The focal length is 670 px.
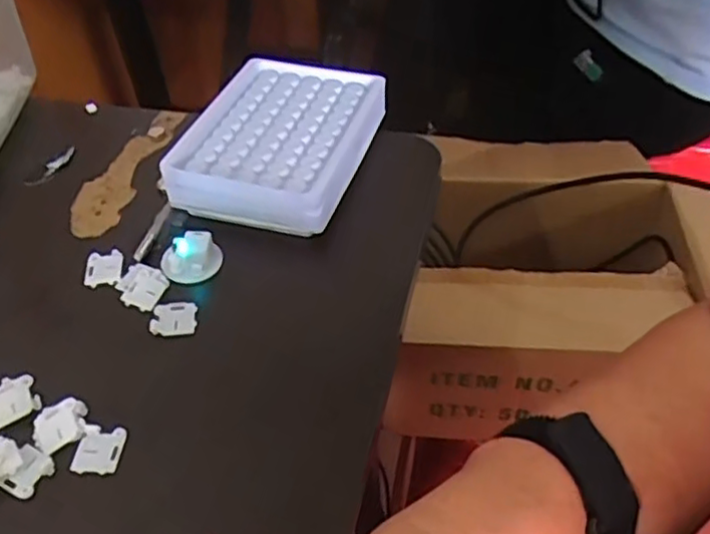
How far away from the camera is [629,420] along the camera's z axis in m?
0.277

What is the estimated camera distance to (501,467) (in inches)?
9.99

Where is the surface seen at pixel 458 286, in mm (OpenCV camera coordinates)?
(91, 17, 581)

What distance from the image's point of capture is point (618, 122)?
839 mm

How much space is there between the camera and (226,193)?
373 mm

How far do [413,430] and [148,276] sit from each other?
34.7 centimetres

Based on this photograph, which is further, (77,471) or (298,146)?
(298,146)

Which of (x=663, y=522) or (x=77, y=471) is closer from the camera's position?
(x=663, y=522)

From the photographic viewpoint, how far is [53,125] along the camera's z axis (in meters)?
0.474

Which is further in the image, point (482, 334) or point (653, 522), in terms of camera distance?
point (482, 334)

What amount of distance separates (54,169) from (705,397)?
1.315 ft

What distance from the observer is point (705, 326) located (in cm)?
32.4

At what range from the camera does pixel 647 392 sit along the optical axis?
0.945 feet

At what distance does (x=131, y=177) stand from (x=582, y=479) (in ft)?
1.071

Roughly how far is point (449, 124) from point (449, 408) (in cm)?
61.2

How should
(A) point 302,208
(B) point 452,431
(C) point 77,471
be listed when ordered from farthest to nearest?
(B) point 452,431 > (A) point 302,208 > (C) point 77,471

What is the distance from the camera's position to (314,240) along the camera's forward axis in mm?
383

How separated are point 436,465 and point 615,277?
0.246 m

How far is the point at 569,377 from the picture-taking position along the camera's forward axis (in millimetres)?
543

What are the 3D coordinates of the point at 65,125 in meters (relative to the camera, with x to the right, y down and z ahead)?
(-0.205, -0.100, 0.473)

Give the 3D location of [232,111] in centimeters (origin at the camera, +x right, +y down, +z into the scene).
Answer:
(-7.8, -9.8, 42.2)

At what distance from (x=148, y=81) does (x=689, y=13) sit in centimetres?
64.7

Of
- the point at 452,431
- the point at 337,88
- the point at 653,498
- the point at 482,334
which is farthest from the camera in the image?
the point at 452,431
